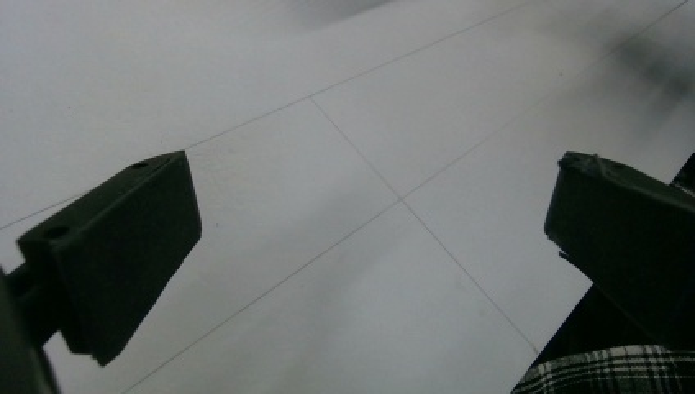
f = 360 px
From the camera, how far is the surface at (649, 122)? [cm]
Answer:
30.4 centimetres.
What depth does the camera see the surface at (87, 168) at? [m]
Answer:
0.180 metres.
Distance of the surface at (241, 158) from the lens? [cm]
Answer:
20.3 centimetres.
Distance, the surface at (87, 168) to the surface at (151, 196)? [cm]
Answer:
14.6 centimetres.
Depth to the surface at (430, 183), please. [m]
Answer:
0.222 metres.
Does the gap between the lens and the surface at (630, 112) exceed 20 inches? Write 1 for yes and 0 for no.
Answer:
0
